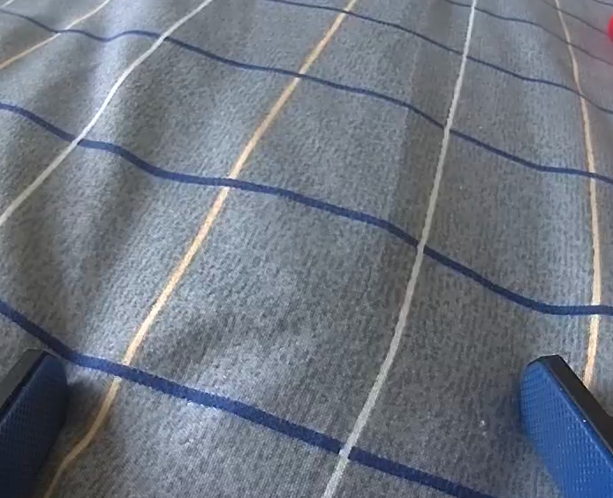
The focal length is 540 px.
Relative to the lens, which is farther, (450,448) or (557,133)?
(557,133)

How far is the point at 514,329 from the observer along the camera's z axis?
4.26 inches

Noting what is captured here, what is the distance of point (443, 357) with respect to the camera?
0.335 feet

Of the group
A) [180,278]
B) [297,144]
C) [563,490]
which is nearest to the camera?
[563,490]

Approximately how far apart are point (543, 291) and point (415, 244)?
0.032 metres

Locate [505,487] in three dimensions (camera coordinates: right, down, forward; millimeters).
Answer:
(35, 43, 86)

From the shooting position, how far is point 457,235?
0.409 ft

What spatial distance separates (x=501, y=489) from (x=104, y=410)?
71 mm

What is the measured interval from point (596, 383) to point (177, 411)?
83 millimetres

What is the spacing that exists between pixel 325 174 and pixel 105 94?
0.071m

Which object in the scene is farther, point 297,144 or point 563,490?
point 297,144

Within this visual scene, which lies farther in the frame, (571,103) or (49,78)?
(571,103)

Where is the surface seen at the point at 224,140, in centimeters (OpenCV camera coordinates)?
(-2.1, -2.7, 13.6)

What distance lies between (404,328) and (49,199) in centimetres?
8.6

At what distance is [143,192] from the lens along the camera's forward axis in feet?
0.403

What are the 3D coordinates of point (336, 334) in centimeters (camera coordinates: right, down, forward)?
(0.6, 1.6, 10.3)

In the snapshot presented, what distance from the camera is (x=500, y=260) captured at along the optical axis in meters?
0.121

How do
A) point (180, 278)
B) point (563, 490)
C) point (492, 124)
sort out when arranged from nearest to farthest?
point (563, 490) → point (180, 278) → point (492, 124)

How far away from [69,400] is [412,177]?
0.314 ft

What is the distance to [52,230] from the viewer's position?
4.45 inches

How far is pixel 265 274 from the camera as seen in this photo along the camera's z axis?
11.0 cm

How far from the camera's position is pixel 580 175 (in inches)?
5.85

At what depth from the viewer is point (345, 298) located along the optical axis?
4.25 inches
